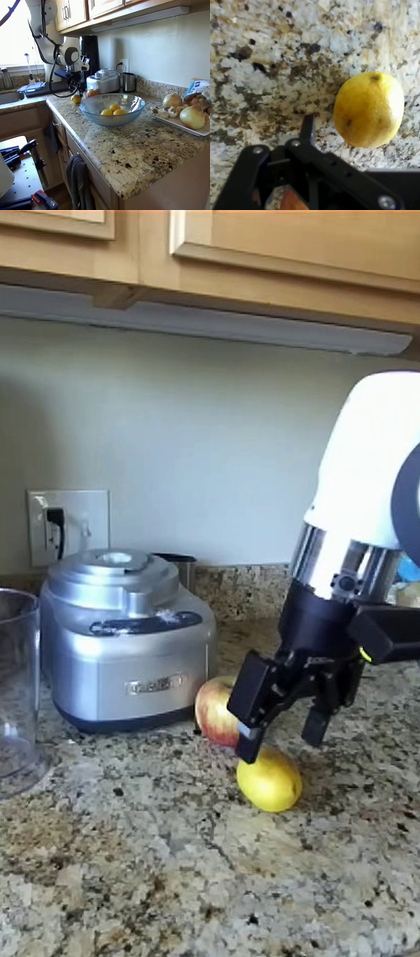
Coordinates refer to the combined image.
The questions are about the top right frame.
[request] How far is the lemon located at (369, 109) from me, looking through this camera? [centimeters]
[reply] 16.2
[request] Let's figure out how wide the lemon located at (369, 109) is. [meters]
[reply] 0.057
